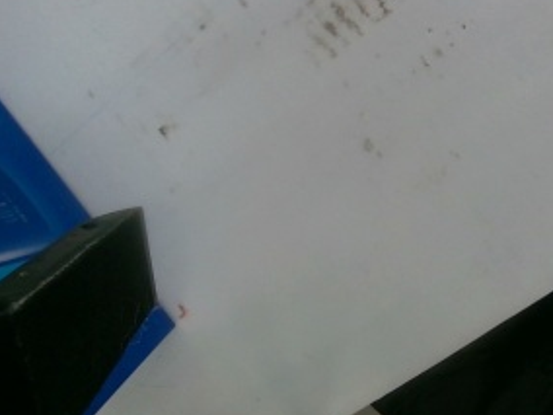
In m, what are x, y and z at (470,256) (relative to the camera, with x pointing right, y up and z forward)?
(0.136, -0.034, 0.284)

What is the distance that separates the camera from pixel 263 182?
300 mm

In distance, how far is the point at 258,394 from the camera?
1.078 feet

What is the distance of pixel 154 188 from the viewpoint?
313 mm

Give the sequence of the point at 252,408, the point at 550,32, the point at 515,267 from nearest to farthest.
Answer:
the point at 550,32
the point at 515,267
the point at 252,408

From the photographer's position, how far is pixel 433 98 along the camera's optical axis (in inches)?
10.68

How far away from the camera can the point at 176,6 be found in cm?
28.8

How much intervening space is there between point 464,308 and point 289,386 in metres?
0.14

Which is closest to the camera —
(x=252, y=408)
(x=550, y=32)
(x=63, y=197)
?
(x=550, y=32)

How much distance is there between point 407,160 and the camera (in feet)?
0.92

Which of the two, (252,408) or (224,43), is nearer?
(224,43)

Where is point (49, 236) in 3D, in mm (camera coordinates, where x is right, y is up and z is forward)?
(-141, -18, 275)

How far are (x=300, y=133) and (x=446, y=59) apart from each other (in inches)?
4.23

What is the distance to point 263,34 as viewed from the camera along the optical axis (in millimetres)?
282

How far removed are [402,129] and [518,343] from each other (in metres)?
0.27

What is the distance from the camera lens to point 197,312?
1.066 ft

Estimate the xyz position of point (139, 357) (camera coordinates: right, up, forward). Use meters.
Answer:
(-0.087, -0.096, 0.276)

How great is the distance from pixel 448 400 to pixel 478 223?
233mm

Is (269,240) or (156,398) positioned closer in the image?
(269,240)

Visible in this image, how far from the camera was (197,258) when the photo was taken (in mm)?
317

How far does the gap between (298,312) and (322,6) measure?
0.21 m

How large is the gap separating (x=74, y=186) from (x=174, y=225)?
0.08 metres

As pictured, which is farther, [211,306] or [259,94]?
[211,306]
